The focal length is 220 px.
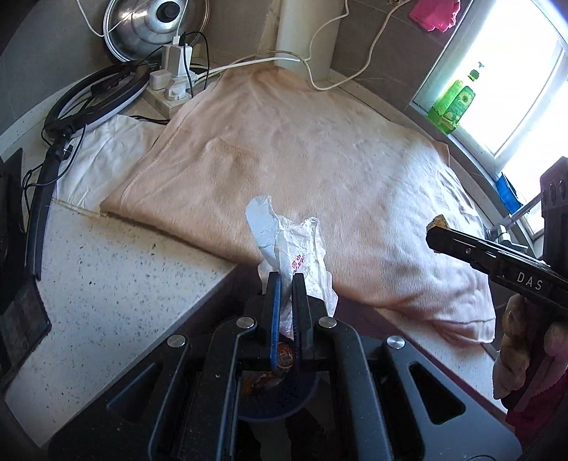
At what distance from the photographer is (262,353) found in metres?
0.069

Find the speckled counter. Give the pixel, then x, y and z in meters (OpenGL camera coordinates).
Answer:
[115, 269], at (-0.167, -0.040, -0.171)

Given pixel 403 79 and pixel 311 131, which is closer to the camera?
pixel 311 131

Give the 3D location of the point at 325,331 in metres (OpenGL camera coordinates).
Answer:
(0.015, -0.037, -0.073)

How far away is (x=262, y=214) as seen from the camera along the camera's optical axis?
4.65 inches

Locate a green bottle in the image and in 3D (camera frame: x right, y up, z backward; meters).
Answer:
(455, 97), at (0.485, 0.370, -0.395)

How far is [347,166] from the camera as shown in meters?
0.329

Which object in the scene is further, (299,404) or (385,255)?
(299,404)

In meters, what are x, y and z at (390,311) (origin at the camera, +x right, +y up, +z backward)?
(0.130, -0.100, -0.235)

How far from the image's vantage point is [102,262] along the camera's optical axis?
0.553ft

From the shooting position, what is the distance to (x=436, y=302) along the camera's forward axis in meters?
0.226

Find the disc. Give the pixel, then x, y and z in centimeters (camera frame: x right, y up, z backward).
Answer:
(439, 222), at (12.6, 0.6, -14.9)

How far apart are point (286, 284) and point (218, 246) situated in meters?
0.108

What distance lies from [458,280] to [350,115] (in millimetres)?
410

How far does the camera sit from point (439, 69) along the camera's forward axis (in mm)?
434

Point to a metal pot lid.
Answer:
(154,22)

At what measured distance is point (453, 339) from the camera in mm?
229

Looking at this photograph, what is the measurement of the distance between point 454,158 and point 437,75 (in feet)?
0.939

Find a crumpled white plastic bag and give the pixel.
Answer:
(294, 248)

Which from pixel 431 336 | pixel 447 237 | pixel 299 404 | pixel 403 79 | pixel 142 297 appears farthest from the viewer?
pixel 403 79

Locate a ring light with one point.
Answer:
(93, 97)

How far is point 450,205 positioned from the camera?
0.364 metres

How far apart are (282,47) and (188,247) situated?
47.0 centimetres
